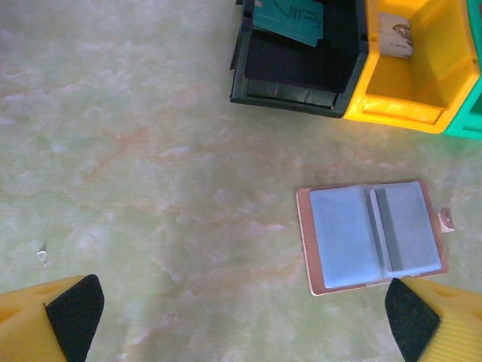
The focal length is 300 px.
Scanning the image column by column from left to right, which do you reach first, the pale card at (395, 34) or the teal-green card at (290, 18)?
The teal-green card
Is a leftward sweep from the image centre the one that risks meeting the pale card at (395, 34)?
No
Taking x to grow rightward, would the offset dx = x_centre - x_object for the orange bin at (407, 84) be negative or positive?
Negative
